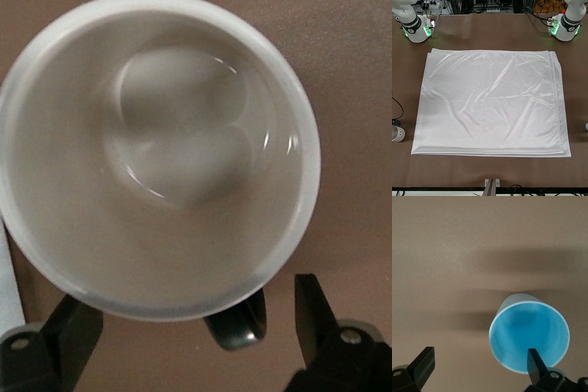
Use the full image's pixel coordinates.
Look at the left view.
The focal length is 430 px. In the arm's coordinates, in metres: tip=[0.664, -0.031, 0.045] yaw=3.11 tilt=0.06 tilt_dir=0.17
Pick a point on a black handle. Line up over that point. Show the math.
Black handle: at (240, 324)
Spot straight below the gripper: (210, 239)
Error right in the image ≈ 0.016 m
Error up in the image ≈ -0.010 m
Image right, in the arm's axes = (cos(yaw), sin(yaw)) = (cos(3.11), sin(3.11)) = (-1.000, 0.032)
Image up, in the arm's axes = (-sin(yaw), cos(yaw)) = (-0.032, -1.000)
Move = error right × image right + error up × image up = 0.016 × (-1.000, 0.032) + (-0.010) × (-0.032, -1.000) = (-0.016, 0.011) m
Target = tip + move = (0.664, -0.031) + (-0.016, 0.011) = (0.648, -0.020) m
Length of the move = √((-0.016)² + 0.011²) = 0.019 m
Lined up to begin with (within 0.02 m)? 0.019 < 0.02, so yes
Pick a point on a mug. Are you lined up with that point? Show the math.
Mug: at (153, 154)
Spot straight below the gripper: (210, 239)
Error right in the image ≈ -0.027 m
Error up in the image ≈ 0.044 m
Image right, in the arm's axes = (cos(yaw), sin(yaw)) = (cos(3.11), sin(3.11)) = (-1.000, 0.032)
Image up, in the arm's axes = (-sin(yaw), cos(yaw)) = (-0.032, -1.000)
Move = error right × image right + error up × image up = -0.027 × (-1.000, 0.032) + 0.044 × (-0.032, -1.000) = (0.026, -0.045) m
Target = tip + move = (0.664, -0.031) + (0.026, -0.045) = (0.690, -0.076) m
Length of the move = √(0.026² + (-0.045)²) = 0.052 m
Lined up (within 0.02 m)? 0.052 ≥ 0.02, so no
